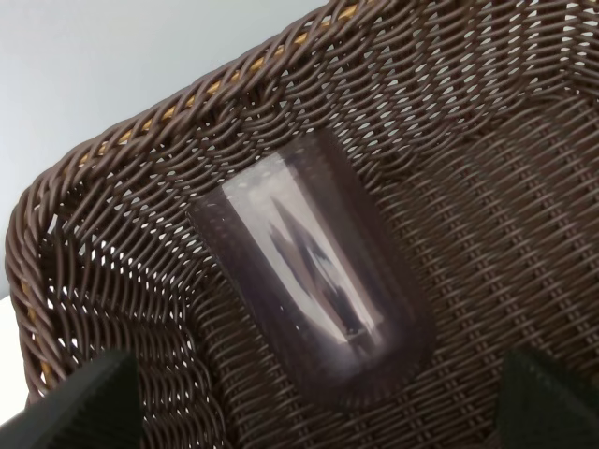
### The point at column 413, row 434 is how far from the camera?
24.7 cm

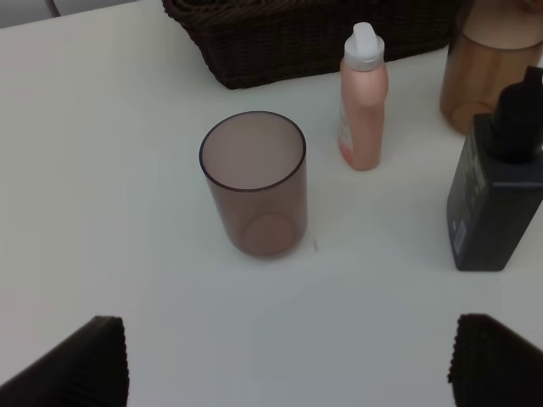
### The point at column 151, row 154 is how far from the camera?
47.8 cm

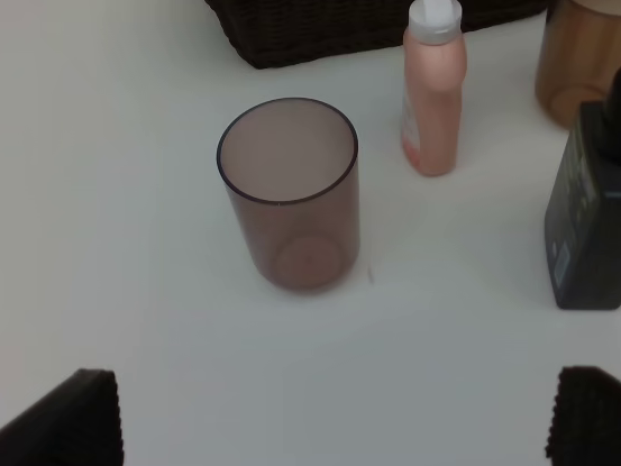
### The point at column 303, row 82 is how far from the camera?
51.1 cm

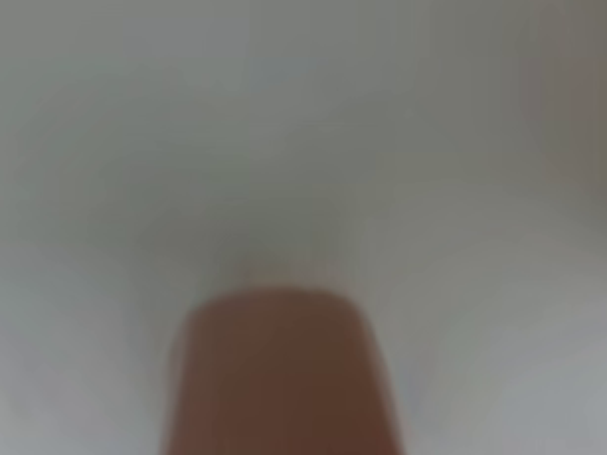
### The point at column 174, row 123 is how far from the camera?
16.5 cm

